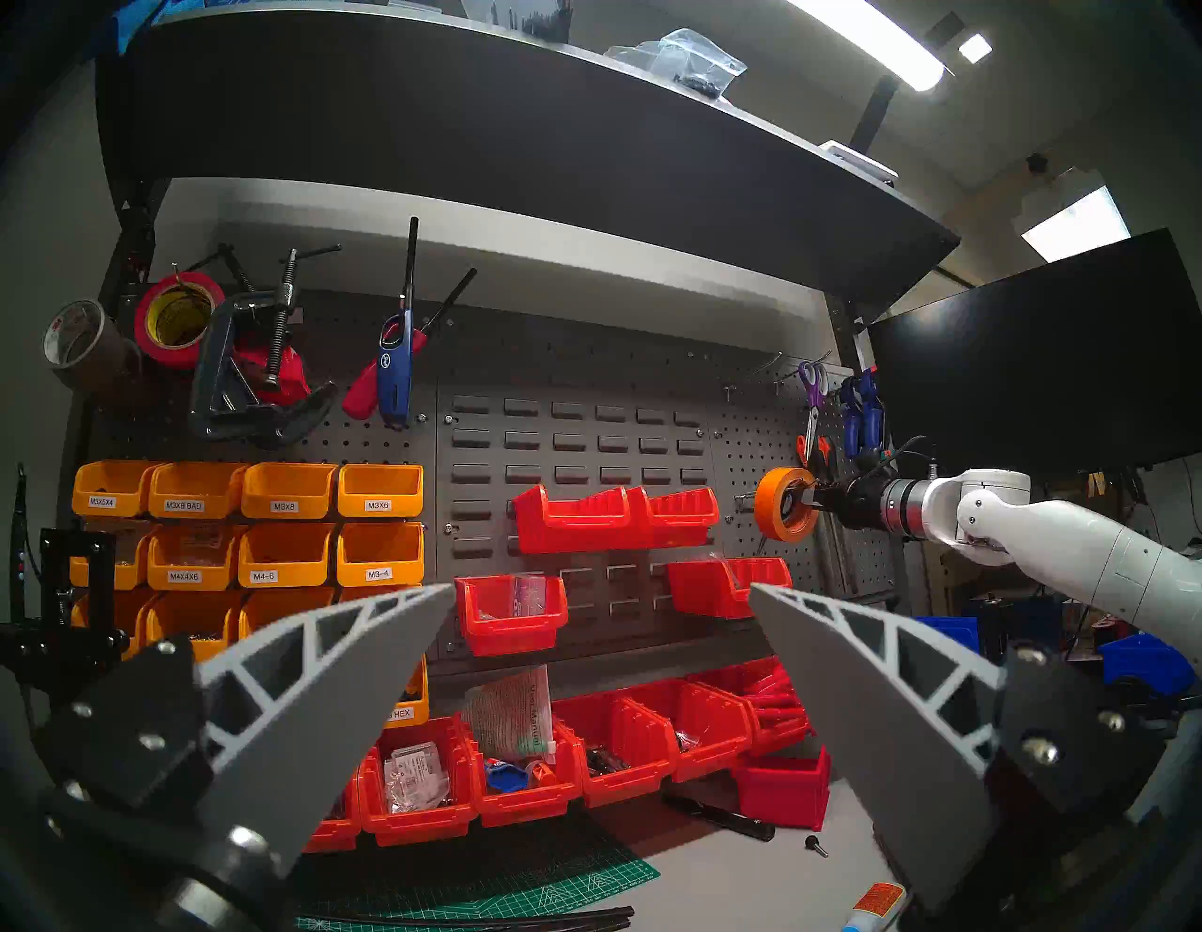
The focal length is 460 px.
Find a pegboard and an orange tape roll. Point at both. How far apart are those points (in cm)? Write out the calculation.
Pegboard: at (523, 399), depth ≈ 68.1 cm
Orange tape roll: at (782, 519), depth ≈ 72.7 cm
Difference across the image ≈ 45.0 cm
Depth difference = 72.7 − 68.1 = 4.6 cm
Straight-line distance = √(difference across the image² + depth difference²) = √(45.0² + 4.6²) = 45.2 cm
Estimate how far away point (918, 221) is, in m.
0.747
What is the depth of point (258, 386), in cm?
43.9
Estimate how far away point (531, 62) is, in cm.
46.9
